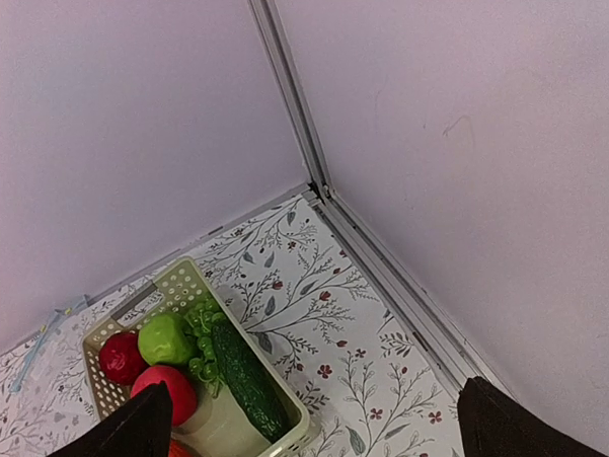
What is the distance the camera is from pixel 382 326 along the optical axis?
0.394 m

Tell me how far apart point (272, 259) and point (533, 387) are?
39.1 cm

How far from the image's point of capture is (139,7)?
14.76 inches

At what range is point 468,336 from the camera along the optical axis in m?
0.357

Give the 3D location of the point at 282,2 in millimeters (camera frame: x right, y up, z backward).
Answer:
(-31, 300, -393)

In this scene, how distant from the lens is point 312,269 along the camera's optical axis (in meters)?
0.487

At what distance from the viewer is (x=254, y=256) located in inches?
21.10

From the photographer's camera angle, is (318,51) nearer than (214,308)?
Yes

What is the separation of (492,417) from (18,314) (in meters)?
0.809

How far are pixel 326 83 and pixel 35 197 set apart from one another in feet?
1.610

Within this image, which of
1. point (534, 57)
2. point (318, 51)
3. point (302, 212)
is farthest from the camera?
point (302, 212)

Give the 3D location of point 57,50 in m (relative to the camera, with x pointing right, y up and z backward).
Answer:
(-0.348, 0.249, -0.354)

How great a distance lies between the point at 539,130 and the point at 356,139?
0.280 metres

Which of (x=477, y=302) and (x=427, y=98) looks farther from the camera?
(x=477, y=302)

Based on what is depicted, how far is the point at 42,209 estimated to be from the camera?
0.466 metres

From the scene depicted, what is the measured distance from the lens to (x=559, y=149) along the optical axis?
14.5cm

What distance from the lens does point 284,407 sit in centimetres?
34.9

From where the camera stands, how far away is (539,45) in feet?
0.407

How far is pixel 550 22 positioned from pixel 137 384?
47.9 cm

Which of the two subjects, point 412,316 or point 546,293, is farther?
point 412,316

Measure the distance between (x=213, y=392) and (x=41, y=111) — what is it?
0.465 meters

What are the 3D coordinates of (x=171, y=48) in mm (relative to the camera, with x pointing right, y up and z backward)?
(-193, 260, -428)

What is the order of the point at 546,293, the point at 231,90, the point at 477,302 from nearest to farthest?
1. the point at 546,293
2. the point at 477,302
3. the point at 231,90
